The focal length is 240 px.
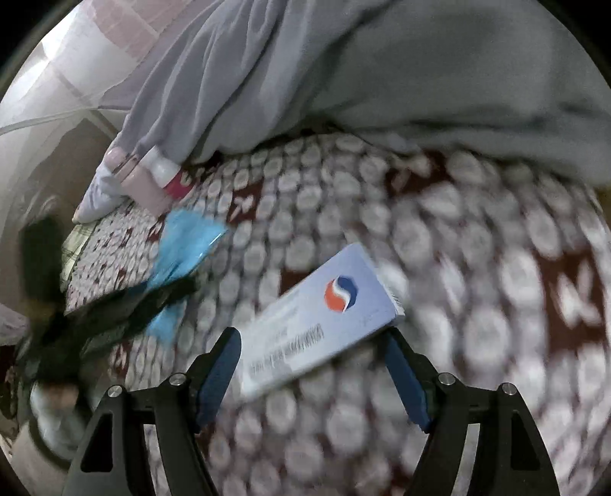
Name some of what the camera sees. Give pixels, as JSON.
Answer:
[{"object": "white medicine box", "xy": [321, 317]}]

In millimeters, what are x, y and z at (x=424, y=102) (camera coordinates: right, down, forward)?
(73, -105, 106)

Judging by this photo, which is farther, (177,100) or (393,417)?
(177,100)

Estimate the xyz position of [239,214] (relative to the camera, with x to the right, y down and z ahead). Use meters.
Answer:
(-0.077, -0.063, 0.251)

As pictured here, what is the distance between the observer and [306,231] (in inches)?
7.46

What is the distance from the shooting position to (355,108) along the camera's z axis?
150mm

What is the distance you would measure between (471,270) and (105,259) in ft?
2.370

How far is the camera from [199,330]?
0.206 metres

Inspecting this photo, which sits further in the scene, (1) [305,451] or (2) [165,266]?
(2) [165,266]

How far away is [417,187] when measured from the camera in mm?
143

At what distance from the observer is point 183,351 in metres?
0.204

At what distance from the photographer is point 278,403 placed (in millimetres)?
140

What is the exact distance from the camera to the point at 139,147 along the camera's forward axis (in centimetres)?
29.5

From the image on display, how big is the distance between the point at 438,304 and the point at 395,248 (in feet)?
0.135

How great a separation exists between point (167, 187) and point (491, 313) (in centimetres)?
42.4

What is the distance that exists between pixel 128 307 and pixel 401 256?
193 mm

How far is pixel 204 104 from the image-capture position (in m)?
0.193

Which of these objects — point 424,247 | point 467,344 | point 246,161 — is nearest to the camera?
point 467,344
